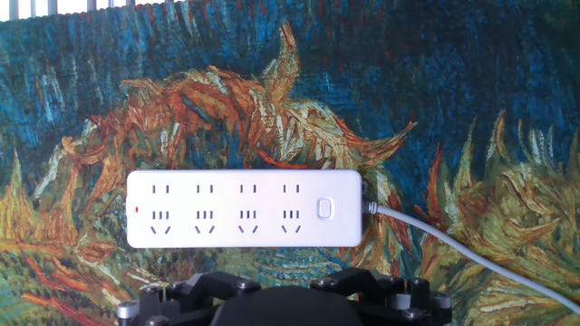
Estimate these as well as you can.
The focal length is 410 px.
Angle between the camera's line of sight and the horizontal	89 degrees
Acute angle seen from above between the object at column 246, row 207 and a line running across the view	0 degrees
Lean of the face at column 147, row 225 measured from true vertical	88 degrees
